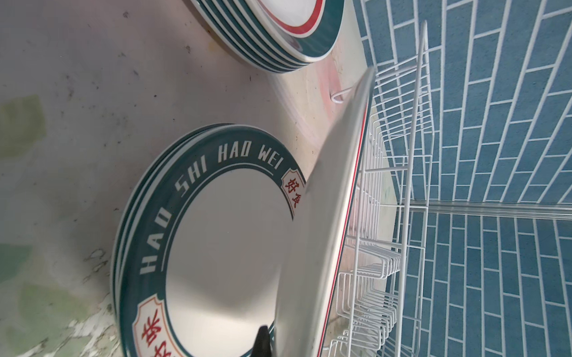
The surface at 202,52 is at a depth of seventeen centimetres.
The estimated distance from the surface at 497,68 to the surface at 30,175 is sixty-seven centimetres.
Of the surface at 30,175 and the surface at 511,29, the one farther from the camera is the surface at 511,29.
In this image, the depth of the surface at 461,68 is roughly fifty centimetres.
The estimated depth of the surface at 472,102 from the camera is fifty-five centimetres.
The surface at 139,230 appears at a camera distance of ten centimetres.
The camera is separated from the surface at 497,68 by forty-eight centimetres.
